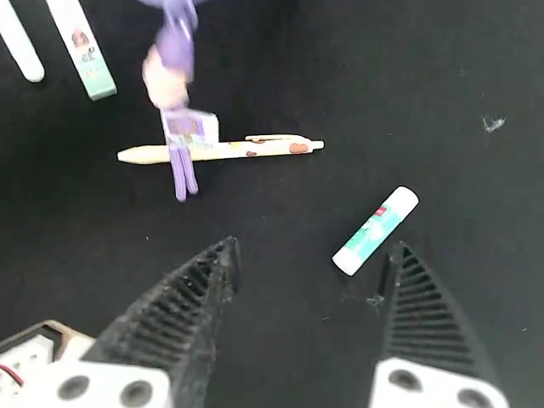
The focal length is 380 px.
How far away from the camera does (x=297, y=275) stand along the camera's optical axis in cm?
30.0

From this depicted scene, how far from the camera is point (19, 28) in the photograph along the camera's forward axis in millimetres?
234

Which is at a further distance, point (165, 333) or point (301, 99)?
point (301, 99)

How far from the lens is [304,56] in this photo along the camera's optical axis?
29.6cm

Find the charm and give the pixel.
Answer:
[175, 76]

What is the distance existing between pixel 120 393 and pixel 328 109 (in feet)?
0.874

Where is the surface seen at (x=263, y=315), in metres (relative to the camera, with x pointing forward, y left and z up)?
(0.292, 0.002, -0.088)

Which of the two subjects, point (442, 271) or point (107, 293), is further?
point (442, 271)

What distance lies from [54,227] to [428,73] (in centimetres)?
31.3

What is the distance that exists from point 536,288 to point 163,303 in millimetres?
408

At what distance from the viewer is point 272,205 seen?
11.47 inches

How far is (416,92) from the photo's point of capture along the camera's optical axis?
0.328 metres

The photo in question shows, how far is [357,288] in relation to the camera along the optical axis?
0.316 meters

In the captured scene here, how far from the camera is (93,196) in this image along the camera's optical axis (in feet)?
0.832

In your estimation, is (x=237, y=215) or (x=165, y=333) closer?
(x=165, y=333)

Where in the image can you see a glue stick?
(373, 230)

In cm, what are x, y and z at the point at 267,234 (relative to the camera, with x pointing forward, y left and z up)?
(29.1, 0.0, -2.6)

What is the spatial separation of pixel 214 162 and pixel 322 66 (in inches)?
4.51

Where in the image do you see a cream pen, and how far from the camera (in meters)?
(246, 150), 0.278 meters

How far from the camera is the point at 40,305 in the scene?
0.246m
